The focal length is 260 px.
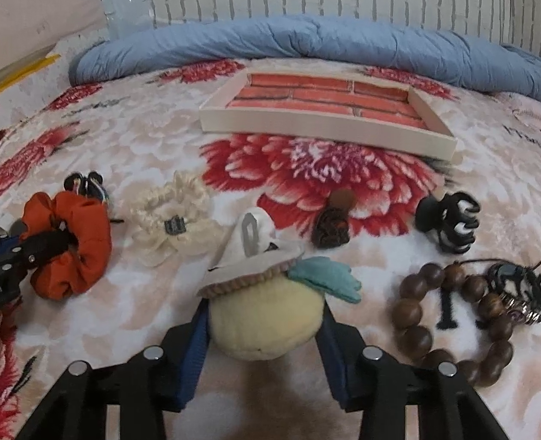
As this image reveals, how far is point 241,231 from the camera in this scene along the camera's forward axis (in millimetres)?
140

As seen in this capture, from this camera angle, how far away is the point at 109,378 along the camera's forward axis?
0.06 metres

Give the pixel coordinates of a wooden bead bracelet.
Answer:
[454, 321]

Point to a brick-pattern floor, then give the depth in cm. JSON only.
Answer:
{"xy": [325, 104], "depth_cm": 38.9}

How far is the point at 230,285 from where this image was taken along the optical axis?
9.7 centimetres

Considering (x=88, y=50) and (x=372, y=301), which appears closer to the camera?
(x=372, y=301)

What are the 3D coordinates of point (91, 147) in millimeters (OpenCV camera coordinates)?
(-279, -119, 335)

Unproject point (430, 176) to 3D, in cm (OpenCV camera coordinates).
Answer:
(18.1, -5.1, 25.7)

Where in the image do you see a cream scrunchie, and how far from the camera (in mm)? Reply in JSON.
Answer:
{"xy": [175, 218], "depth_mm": 189}

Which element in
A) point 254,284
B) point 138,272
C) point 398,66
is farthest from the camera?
point 398,66

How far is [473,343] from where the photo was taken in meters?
0.12

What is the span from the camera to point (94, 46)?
2.641ft

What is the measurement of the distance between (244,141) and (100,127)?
31.3 cm

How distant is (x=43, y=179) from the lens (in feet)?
0.93

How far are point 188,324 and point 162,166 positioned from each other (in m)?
0.23

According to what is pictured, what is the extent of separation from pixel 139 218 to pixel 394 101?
469mm

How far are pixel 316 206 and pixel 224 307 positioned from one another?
14.3 cm

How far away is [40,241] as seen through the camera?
13.1cm

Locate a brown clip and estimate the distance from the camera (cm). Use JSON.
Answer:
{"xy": [334, 218], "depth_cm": 18.6}

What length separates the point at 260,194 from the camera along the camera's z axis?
232 mm

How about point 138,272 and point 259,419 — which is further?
point 138,272

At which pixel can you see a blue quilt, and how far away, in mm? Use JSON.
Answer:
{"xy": [325, 47], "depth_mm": 671}
